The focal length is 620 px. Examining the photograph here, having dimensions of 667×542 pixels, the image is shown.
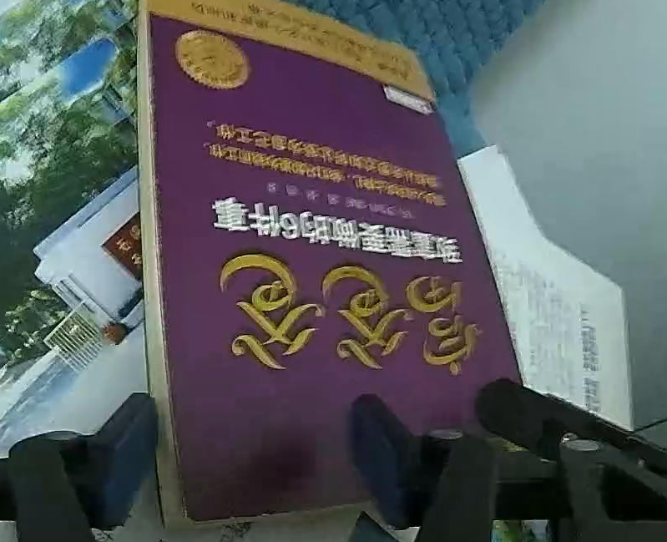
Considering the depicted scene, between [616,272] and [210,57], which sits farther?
[616,272]

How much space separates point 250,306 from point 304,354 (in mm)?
23

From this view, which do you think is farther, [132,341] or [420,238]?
[420,238]

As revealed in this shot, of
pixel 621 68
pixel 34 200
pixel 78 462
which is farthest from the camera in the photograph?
pixel 621 68

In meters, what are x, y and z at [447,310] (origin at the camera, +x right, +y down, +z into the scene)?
(0.045, 0.015, 0.243)

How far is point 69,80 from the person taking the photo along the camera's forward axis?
0.20 m

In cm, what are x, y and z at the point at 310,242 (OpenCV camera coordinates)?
(-0.8, -1.0, 21.6)

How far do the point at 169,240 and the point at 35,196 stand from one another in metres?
0.05

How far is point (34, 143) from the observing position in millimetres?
188

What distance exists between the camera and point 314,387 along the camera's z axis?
19.3cm

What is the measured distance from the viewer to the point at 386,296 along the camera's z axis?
0.743ft

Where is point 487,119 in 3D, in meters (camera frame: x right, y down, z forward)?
(0.130, -0.125, 0.501)

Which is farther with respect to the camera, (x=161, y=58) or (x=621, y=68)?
(x=621, y=68)

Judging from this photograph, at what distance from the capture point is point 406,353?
22.1 centimetres

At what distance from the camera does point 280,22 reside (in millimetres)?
260

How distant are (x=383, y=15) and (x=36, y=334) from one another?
27.5 cm

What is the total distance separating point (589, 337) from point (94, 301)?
26.2cm

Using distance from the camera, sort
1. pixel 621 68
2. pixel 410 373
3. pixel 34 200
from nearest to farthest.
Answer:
1. pixel 34 200
2. pixel 410 373
3. pixel 621 68

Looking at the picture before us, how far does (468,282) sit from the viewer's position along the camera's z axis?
0.847ft

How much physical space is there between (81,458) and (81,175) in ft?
0.41

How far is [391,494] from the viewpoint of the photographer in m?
0.11

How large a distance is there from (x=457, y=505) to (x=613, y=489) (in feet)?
0.09

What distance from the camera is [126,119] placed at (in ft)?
0.69
